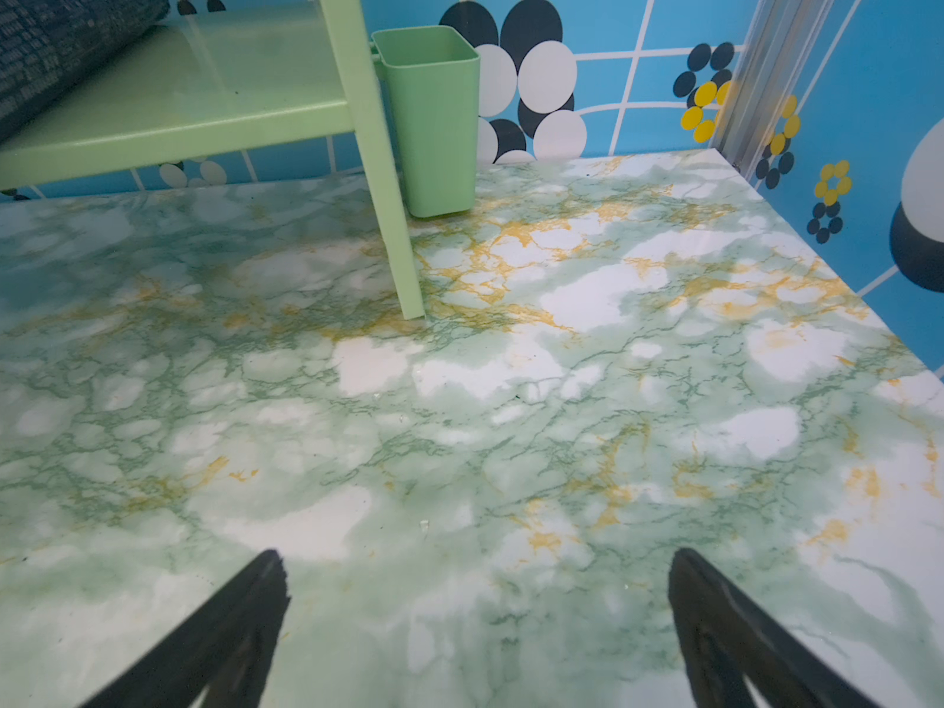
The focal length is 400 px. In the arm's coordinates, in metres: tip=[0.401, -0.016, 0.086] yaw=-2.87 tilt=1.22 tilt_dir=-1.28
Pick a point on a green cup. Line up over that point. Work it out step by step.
Green cup: pixel (432, 122)
Spot straight below the gripper: (471, 635)
Gap right in the image ≈ -0.026 m
Gap up in the image ≈ 0.267 m
Image right, in the arm's axes = (cos(yaw), sin(yaw)) = (cos(-2.87), sin(-2.87)) = (-0.963, -0.268)
Image up, in the arm's axes = (-sin(yaw), cos(yaw)) = (0.268, -0.963)
Move = gap right × image right + gap up × image up = -0.026 × (-0.963, -0.268) + 0.267 × (0.268, -0.963) = (0.097, -0.250) m
Target = tip + move = (0.401, -0.016) + (0.097, -0.250) = (0.498, -0.266) m
Distance to move = √(0.097² + (-0.250)²) = 0.268 m
Lined up already (within 0.02 m)? 0.268 ≥ 0.02, so no
